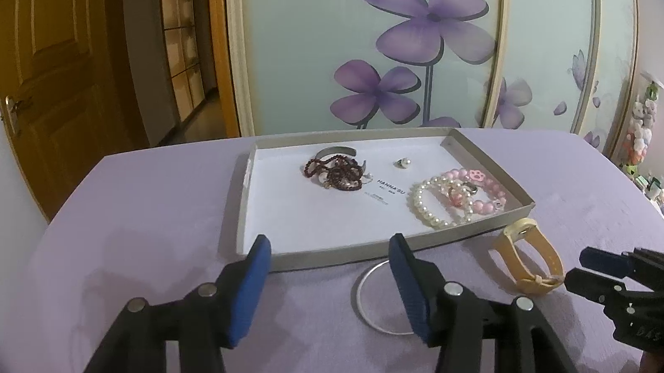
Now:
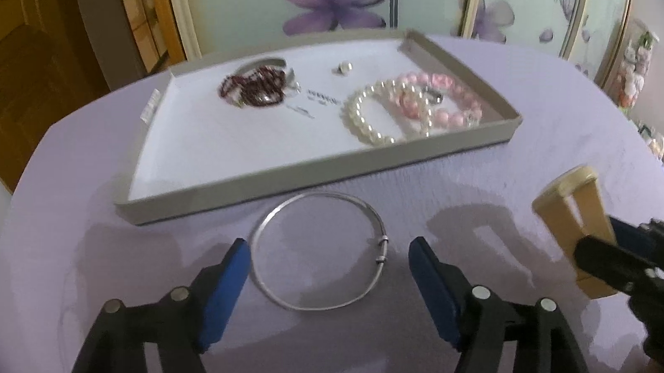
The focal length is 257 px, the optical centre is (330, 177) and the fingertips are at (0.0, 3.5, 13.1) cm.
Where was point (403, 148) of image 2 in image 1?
[453, 230]
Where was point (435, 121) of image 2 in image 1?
[474, 209]
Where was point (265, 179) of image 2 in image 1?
[365, 249]
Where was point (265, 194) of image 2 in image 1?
[361, 259]
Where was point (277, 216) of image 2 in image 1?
[371, 275]
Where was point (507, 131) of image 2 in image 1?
[524, 214]
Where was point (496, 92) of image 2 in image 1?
[516, 182]
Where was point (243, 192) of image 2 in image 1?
[348, 257]
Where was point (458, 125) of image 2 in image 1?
[489, 211]
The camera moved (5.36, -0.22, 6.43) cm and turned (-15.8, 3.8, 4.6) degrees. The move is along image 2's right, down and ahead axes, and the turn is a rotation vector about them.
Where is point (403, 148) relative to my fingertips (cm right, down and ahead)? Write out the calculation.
Same point in image 1: (453, 230)
Lens distortion: too large to triangulate
Depth ~ 14.8 cm
Right of the camera ~ 4.4 cm
Down from the camera ~ -1.7 cm
From the fingertips = (right, down, depth) - fingertips = (4.4, -1.7, 14.8) - (0.0, 3.5, 13.1) = (4.4, -5.2, 1.7) cm
Between the fingers? no
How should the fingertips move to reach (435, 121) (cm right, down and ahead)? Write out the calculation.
Same point in image 1: (474, 209)
Lens distortion: too large to triangulate
Depth ~ 18.3 cm
Right of the camera ~ 8.1 cm
Down from the camera ~ -4.3 cm
From the fingertips = (right, down, depth) - fingertips = (8.1, -4.3, 18.3) - (0.0, 3.5, 13.1) = (8.1, -7.8, 5.2) cm
Between the fingers? no
